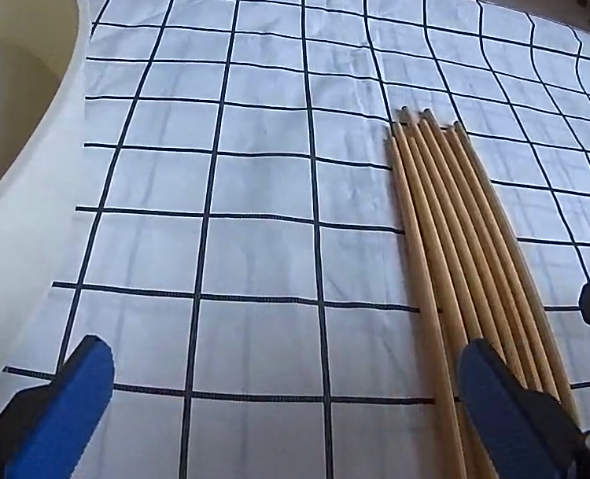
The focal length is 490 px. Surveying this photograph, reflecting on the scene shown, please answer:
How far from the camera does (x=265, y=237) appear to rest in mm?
197

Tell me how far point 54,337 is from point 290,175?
0.124 m

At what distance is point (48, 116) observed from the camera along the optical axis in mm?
113

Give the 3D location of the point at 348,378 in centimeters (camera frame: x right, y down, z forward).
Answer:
(1.9, 5.0, 16.6)

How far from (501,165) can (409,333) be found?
0.419 ft

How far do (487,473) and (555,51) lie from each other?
33.4 cm

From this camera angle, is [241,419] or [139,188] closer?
[241,419]

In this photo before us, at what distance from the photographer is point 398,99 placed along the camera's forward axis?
0.274 metres

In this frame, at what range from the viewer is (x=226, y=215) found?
202 millimetres

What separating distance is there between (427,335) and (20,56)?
0.243 m

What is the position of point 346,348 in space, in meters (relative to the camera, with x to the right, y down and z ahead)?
(0.019, 0.040, 0.173)

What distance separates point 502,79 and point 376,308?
0.223 meters

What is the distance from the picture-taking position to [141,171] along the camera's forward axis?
21.1 cm

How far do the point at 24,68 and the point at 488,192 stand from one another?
0.248m

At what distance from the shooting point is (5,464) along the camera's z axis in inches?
2.54

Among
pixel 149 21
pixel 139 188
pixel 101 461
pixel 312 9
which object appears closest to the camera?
pixel 101 461

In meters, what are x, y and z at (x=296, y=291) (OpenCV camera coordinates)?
(0.001, 0.020, 0.185)

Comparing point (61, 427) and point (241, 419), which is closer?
point (61, 427)

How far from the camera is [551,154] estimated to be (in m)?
0.267

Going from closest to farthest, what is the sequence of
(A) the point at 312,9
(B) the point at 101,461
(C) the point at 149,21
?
1. (B) the point at 101,461
2. (C) the point at 149,21
3. (A) the point at 312,9

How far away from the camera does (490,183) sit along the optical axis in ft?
0.771

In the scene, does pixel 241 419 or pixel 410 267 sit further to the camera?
pixel 410 267

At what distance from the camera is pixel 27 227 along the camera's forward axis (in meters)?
0.116
